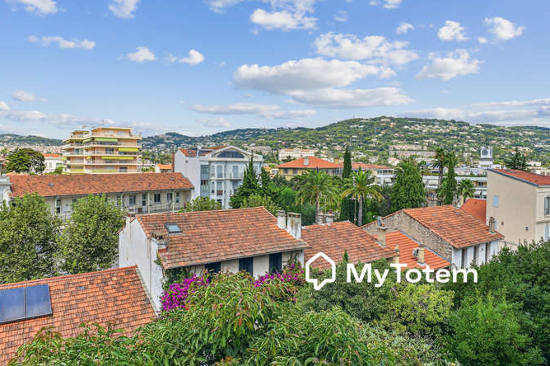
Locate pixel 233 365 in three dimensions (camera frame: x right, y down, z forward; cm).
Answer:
(-66, 284, 556)

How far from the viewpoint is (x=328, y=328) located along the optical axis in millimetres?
5950

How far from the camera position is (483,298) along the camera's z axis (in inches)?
602

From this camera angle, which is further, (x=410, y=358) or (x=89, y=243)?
(x=89, y=243)

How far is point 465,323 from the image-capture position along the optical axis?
12.4 metres

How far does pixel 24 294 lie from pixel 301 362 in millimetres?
12536

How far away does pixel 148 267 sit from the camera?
50.2 ft

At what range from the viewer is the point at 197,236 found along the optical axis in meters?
16.3

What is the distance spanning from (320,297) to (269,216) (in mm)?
6979

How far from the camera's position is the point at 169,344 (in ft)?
19.2

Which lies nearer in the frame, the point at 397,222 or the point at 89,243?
the point at 89,243

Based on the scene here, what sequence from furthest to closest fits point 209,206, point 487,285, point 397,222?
point 209,206 → point 397,222 → point 487,285

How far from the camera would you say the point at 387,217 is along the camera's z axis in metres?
29.7

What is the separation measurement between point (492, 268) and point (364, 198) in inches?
1155

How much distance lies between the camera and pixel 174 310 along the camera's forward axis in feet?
25.1

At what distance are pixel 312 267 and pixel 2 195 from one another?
35.2m

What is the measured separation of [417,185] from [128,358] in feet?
150

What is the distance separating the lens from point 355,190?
44.8m

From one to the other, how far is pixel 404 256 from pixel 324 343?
20223 mm

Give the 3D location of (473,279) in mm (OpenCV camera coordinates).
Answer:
(9079, 4430, 16918)

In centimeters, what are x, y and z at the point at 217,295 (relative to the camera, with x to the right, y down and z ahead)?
(-102, 199, 626)

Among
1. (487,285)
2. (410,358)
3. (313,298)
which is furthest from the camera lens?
(487,285)

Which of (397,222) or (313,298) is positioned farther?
(397,222)
